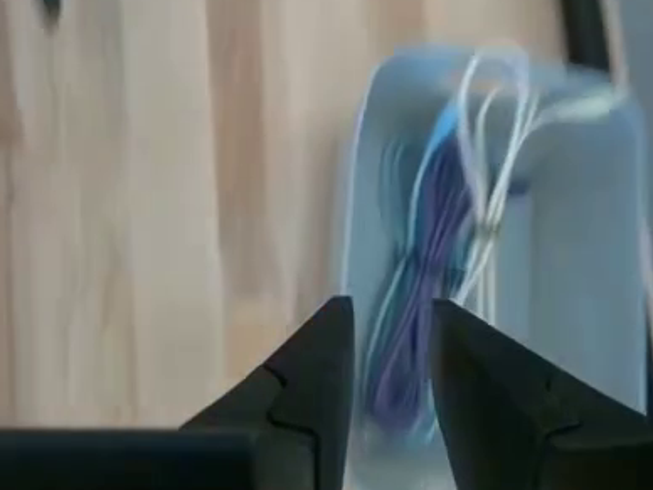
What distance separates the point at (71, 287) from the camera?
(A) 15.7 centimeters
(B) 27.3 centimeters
(B) 27.3 centimeters
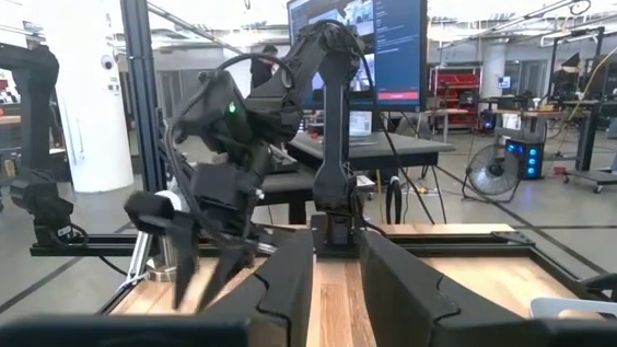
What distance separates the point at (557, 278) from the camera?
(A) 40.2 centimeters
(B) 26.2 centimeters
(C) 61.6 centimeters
(C) 61.6 centimeters
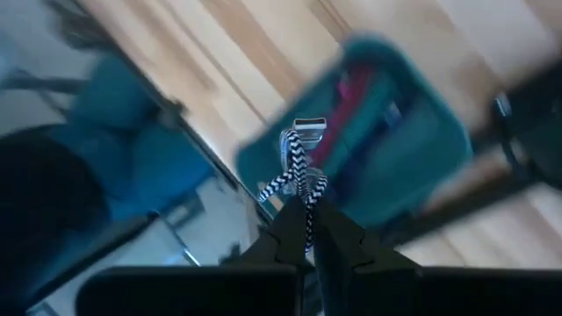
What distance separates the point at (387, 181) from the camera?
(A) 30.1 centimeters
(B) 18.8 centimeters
(A) 30.1 centimeters
